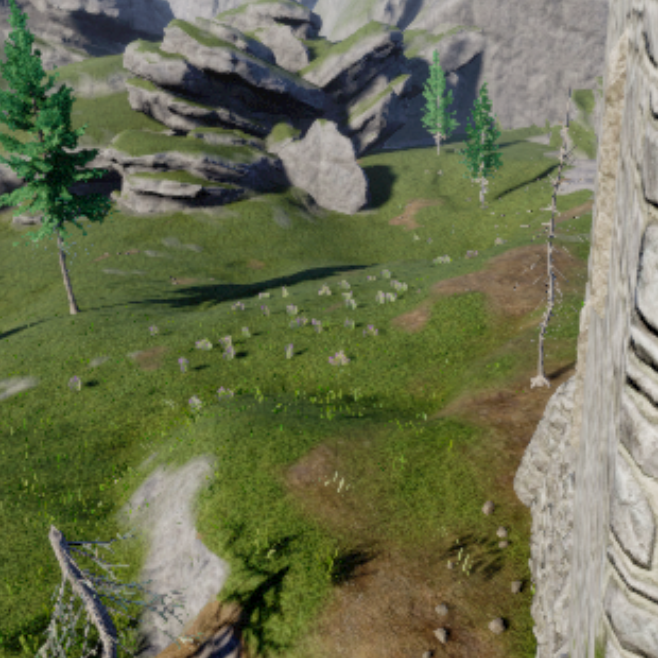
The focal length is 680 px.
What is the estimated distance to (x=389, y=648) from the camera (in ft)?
41.9

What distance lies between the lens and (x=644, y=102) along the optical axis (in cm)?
370

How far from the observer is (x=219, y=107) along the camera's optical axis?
64447 mm

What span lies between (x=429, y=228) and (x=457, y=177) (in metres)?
10.4

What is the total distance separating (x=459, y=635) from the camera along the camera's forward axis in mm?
12896

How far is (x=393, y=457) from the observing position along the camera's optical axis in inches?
693

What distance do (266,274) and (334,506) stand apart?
3365 centimetres

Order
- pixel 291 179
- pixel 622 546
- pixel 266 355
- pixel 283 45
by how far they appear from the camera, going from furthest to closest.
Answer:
pixel 283 45, pixel 291 179, pixel 266 355, pixel 622 546

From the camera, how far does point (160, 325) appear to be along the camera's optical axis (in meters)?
33.4

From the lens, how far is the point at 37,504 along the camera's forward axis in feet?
66.1

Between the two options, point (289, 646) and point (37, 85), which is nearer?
point (289, 646)

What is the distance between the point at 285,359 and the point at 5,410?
34.9 ft

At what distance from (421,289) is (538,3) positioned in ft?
187

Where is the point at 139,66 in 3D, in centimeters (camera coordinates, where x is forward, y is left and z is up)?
(6132, 1725, 2403)

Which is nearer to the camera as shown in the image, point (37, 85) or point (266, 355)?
point (266, 355)

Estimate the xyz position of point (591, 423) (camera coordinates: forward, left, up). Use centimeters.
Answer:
(747, -290, -103)

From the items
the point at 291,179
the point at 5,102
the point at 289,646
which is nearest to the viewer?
the point at 289,646

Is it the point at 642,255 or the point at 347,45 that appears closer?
the point at 642,255

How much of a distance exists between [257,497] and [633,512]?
13354 millimetres

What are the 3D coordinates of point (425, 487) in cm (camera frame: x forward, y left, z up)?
(1656, -236, -377)

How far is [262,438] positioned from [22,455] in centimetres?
920

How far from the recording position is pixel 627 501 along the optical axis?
3.91 m

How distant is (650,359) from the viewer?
11.3 ft
